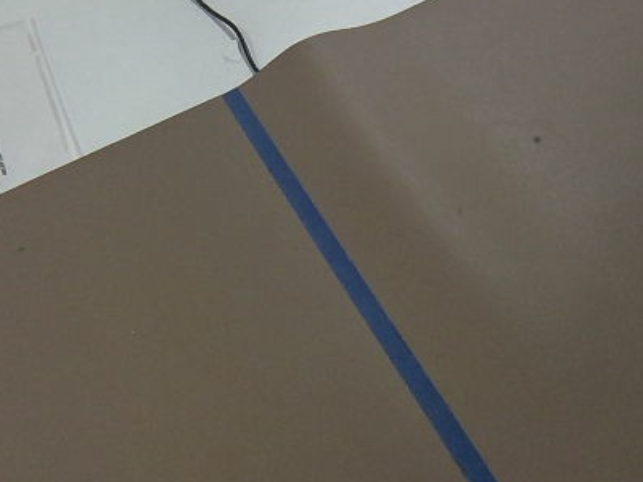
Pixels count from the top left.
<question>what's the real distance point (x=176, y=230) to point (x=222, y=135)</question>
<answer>6.1 centimeters</answer>
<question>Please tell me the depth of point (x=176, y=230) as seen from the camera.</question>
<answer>37.1 centimeters</answer>
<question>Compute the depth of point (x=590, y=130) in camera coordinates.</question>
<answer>38.2 centimeters</answer>
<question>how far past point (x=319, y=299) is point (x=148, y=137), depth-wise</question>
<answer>5.9 centimeters</answer>
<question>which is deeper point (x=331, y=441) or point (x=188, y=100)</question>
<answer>Point (x=188, y=100)</answer>
